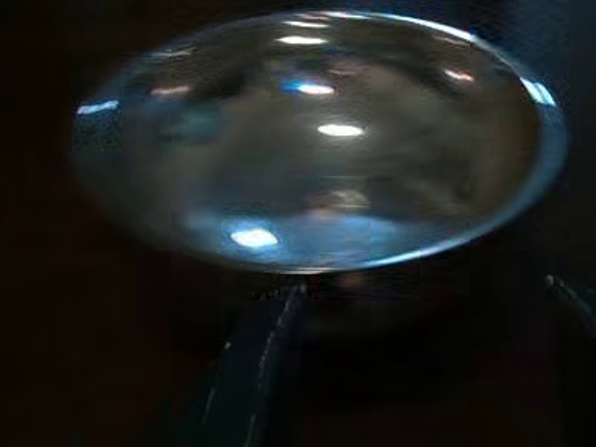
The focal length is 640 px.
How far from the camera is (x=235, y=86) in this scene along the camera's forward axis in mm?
267

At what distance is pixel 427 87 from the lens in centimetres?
26.2

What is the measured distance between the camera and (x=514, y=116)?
233 mm

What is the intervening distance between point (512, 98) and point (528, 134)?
0.069ft

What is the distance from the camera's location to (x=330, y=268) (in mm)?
164

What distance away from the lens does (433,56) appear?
0.260 meters

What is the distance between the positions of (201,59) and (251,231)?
0.078m

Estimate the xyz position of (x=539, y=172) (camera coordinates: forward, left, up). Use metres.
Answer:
(0.191, -0.074, 0.016)

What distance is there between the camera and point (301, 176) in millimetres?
256

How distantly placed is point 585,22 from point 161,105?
31.2cm

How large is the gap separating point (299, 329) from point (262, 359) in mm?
18

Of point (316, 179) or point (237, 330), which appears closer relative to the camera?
point (237, 330)

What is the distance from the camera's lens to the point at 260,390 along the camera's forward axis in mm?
79

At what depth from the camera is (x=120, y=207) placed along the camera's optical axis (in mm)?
200

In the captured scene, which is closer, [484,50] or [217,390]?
[217,390]

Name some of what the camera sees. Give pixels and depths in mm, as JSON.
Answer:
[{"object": "steel bowl", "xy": [316, 140], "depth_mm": 265}]

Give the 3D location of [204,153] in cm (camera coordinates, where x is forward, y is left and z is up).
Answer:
(25.3, 3.5, 2.7)
